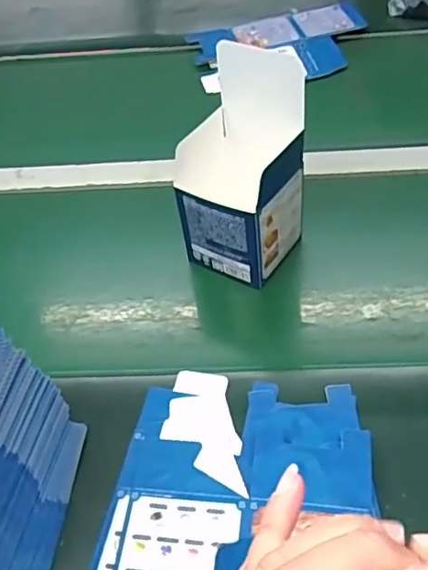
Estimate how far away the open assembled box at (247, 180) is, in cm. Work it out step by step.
Edges: (243, 43), (236, 280)
Real size: about 20.5 cm
Apparent size = sqrt((243 - 236)^2 + (280 - 43)^2) = 237 px
Focal length: about 580 px
Distance from the camera = focal length * real size / apparent size = 580 * 20.5 / 237 = 50.2 cm
